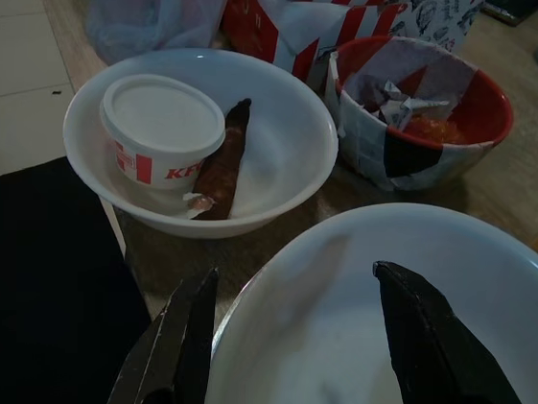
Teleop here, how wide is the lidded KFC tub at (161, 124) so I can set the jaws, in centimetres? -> Best guess: 5.8 centimetres.
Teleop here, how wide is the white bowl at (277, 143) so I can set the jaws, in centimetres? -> Best guess: 14.0 centimetres.
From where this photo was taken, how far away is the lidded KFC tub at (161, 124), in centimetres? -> About 20.3 centimetres.
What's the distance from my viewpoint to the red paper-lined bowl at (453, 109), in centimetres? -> Its depth is about 28.2 centimetres.
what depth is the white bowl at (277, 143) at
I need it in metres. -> Roughly 0.252 metres.
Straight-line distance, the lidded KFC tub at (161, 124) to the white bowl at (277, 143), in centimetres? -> About 8.0 centimetres, straight-line.
